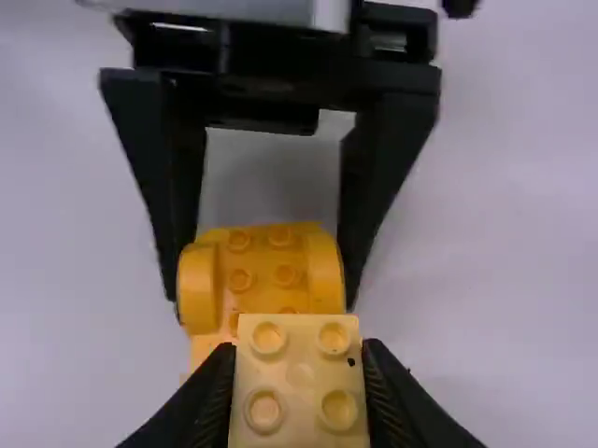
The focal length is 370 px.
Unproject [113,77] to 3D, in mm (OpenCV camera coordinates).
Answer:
(-53, -43, 104)

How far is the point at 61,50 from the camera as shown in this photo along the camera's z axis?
0.800ft

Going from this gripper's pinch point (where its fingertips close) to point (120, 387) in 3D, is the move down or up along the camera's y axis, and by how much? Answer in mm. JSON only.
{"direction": "down", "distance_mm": 24}

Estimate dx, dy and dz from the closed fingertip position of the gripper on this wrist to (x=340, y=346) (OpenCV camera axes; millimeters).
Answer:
(10, -3, 2)

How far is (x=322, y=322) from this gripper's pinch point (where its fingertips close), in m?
0.012

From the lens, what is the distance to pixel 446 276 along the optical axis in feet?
0.526

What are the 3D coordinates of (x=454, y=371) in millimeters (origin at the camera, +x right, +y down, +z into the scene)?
(59, 55, 140)

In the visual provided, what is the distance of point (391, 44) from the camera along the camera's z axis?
115mm

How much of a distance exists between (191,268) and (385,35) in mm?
96

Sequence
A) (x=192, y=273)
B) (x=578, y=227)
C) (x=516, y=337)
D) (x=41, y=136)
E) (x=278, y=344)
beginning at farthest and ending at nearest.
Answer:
(x=41, y=136), (x=578, y=227), (x=516, y=337), (x=192, y=273), (x=278, y=344)

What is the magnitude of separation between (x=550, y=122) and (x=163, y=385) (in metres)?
0.246

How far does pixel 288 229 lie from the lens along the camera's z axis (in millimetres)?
131

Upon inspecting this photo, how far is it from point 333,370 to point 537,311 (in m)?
0.109

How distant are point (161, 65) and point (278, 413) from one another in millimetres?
102

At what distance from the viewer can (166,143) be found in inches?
4.43

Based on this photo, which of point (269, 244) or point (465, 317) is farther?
point (465, 317)

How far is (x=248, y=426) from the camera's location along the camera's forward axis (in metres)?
0.084

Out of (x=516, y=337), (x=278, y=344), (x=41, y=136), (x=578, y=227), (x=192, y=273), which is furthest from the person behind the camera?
(x=41, y=136)

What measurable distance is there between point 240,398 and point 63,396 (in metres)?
0.088

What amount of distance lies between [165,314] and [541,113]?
236 mm

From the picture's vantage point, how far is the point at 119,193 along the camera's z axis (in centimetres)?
18.2

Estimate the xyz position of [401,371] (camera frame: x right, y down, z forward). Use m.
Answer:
(0.020, 0.029, 0.073)

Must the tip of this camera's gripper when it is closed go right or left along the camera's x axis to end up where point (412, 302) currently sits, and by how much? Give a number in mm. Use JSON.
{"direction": "right", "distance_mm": 46}

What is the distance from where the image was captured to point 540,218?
0.177 meters

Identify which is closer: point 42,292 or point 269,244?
point 269,244

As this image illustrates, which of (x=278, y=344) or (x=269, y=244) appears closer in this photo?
(x=278, y=344)

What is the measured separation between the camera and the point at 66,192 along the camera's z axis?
0.597ft
